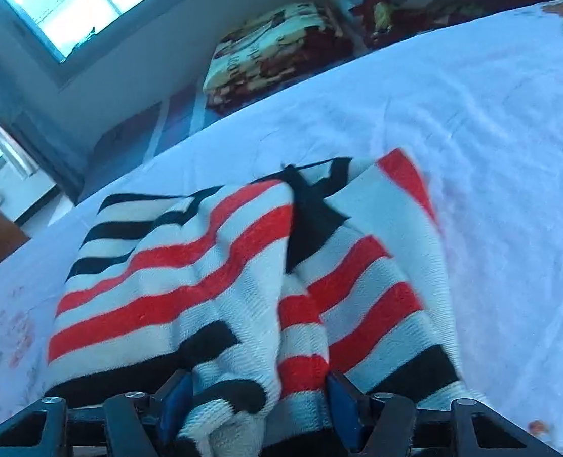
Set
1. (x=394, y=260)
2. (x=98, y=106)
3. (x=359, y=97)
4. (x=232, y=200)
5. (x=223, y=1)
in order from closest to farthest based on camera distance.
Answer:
(x=394, y=260) < (x=232, y=200) < (x=359, y=97) < (x=223, y=1) < (x=98, y=106)

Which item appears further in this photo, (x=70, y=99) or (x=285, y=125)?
(x=70, y=99)

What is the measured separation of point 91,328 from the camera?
18.1cm

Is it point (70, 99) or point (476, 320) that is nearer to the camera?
point (476, 320)

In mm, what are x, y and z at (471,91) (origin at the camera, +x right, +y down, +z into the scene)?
(163, -123, 282)

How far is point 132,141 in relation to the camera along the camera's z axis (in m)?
1.497

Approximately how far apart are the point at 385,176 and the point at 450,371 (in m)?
0.139

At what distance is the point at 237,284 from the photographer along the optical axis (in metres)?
0.174

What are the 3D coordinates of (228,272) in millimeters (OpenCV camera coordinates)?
(-26, 21, 184)

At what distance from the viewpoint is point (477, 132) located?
247 millimetres

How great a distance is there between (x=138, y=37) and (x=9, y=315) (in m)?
1.553

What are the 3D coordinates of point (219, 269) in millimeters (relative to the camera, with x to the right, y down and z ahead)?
(-31, 20, 187)

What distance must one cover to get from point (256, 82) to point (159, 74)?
30.69 inches

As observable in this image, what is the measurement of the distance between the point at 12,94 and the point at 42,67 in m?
0.204

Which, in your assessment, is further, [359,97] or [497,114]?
[359,97]

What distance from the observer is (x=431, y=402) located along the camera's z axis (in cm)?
12.4

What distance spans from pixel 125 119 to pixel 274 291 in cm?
188.2

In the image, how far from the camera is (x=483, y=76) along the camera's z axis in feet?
0.948

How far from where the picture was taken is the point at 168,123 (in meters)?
1.421

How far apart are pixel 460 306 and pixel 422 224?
0.159 ft

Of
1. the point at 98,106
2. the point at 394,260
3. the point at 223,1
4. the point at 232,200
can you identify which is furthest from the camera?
the point at 98,106

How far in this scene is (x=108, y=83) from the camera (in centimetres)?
164.0

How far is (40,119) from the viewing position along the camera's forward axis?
1.610 m
